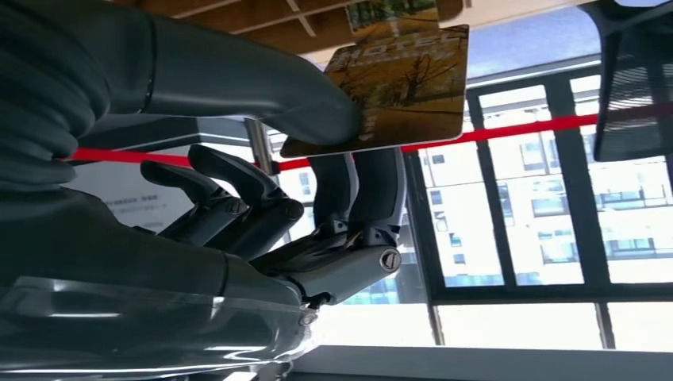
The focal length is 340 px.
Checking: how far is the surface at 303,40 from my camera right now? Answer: About 30.6 centimetres from the camera.
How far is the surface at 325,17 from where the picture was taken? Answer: Depth: 29.7 centimetres.
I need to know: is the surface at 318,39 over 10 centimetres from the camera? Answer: Yes
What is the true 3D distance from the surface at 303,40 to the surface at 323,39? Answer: 1.8 centimetres or so.
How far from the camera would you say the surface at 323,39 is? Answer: Somewhere near 30.3 centimetres.
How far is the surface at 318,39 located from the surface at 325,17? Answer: Around 1.8 centimetres.
